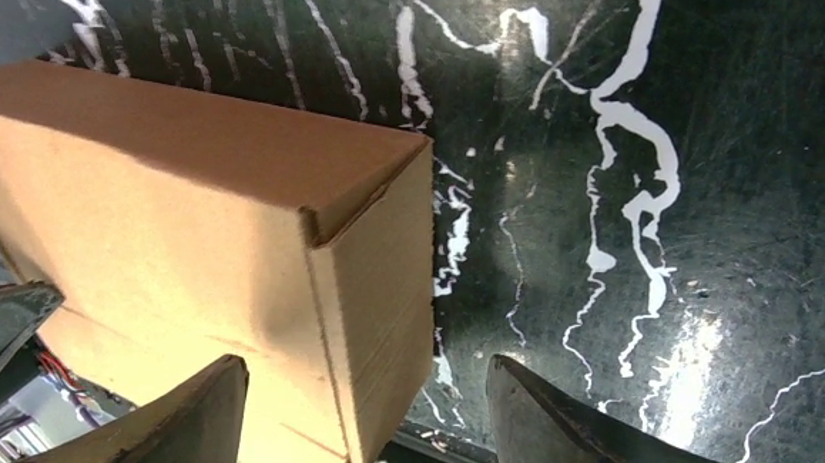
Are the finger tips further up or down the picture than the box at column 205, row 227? down
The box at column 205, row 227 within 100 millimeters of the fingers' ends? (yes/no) yes
